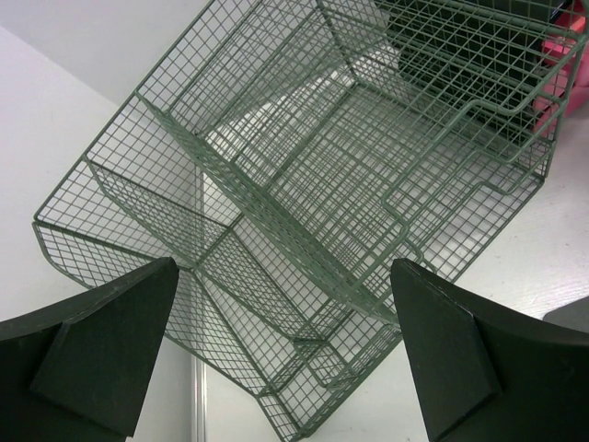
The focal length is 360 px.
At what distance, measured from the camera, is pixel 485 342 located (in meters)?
0.077

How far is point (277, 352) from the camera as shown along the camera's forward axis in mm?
462

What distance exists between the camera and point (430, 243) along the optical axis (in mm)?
418

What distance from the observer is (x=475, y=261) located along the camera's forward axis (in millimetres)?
390

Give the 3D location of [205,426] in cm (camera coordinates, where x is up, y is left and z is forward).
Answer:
(-27.0, 12.3, 48.0)

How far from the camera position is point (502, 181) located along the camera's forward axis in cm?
40.3

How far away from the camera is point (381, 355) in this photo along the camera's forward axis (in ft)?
1.315

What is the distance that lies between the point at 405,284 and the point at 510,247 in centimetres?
30.8

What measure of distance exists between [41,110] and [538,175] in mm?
676

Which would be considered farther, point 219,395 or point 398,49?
point 219,395

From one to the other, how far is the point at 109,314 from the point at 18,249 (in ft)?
1.552

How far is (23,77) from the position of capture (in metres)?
0.524

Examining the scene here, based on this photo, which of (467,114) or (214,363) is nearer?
(467,114)

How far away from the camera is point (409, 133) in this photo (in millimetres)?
481

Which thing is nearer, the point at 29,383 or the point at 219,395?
the point at 29,383

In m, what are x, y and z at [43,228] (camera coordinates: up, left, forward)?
(-0.003, 0.269, 0.377)

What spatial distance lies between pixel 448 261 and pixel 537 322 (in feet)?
1.120

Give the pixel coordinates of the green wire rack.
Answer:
(350, 138)
